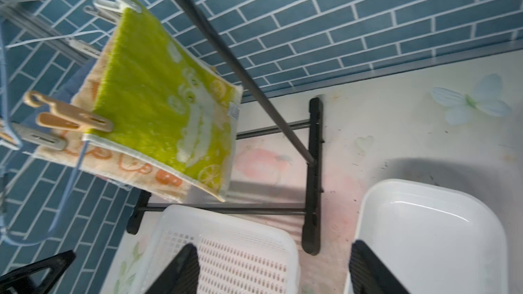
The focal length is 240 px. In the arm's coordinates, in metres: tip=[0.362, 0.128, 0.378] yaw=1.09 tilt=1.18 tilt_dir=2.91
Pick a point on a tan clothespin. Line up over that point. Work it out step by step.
Tan clothespin: at (65, 117)
Where the gripper would land: (394, 293)
Gap right in the picture ≈ -0.208 m
Gap up in the picture ≈ 0.116 m
Picture right, in the arm's axes = (cos(yaw), sin(yaw)) = (cos(1.09), sin(1.09)) = (0.462, 0.887)
Picture up, in the arm's axes = (-sin(yaw), cos(yaw)) = (-0.887, 0.462)
Move = gap right × picture right + gap up × picture up = -0.208 × (0.462, 0.887) + 0.116 × (-0.887, 0.462) = (-0.199, -0.131) m
Goal = tip + move = (0.362, 0.128) + (-0.199, -0.131) = (0.163, -0.003) m
Length of the move = √((-0.199)² + (-0.131)²) = 0.238 m
Lined up already (within 0.02 m)? 0.238 ≥ 0.02, so no
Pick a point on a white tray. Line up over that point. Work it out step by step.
White tray: at (432, 232)
Where the gripper would land: (394, 293)
Gap right in the picture ≈ 0.073 m
Gap up in the picture ≈ 0.071 m
Picture right, in the arm's axes = (cos(yaw), sin(yaw)) = (cos(1.09), sin(1.09)) = (0.462, 0.887)
Picture up, in the arm's axes = (-sin(yaw), cos(yaw)) = (-0.887, 0.462)
Move = gap right × picture right + gap up × picture up = 0.073 × (0.462, 0.887) + 0.071 × (-0.887, 0.462) = (-0.029, 0.098) m
Goal = tip + move = (0.362, 0.128) + (-0.029, 0.098) = (0.333, 0.226) m
Length of the move = √((-0.029)² + 0.098²) = 0.102 m
Lined up already (within 0.02 m)? 0.102 ≥ 0.02, so no
